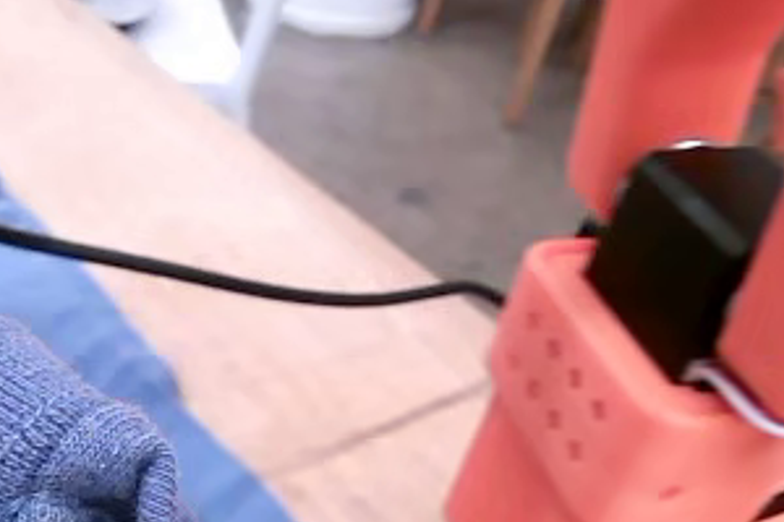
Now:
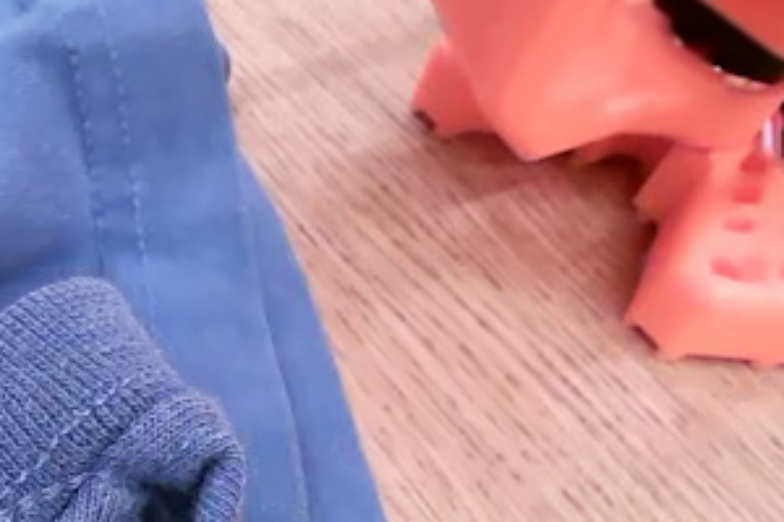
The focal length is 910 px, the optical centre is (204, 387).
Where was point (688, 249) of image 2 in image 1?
out of view
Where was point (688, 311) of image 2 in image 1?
out of view
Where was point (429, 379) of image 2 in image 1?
out of view
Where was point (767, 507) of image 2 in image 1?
out of view
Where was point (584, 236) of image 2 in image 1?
out of view
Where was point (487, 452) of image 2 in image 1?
out of view
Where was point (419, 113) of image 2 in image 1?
out of view
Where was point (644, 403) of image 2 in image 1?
out of view
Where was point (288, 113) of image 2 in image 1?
out of view
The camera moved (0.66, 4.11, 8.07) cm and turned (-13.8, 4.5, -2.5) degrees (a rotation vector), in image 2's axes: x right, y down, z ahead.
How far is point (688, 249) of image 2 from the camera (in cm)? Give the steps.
Match in image 1: out of view, so can't triangulate
Depth ~ 12.8 cm
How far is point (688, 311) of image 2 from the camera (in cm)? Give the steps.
Match in image 1: out of view, so can't triangulate
Depth ~ 12.6 cm
